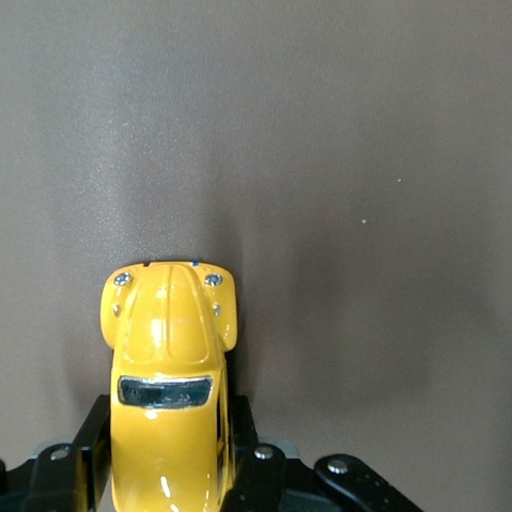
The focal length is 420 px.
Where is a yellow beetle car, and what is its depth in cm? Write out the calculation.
Position in the image: (169, 312)
Edge pixels: (111, 387), (227, 387)
Size in the image = 227 - 111 = 116 px
Physical size ≈ 3.7 cm
Depth = focal length × physical size / size in the image = 420 × 3.7 / 116 = 13.4 cm
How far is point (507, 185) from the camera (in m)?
0.145
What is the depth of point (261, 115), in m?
0.147
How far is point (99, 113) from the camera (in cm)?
15.1
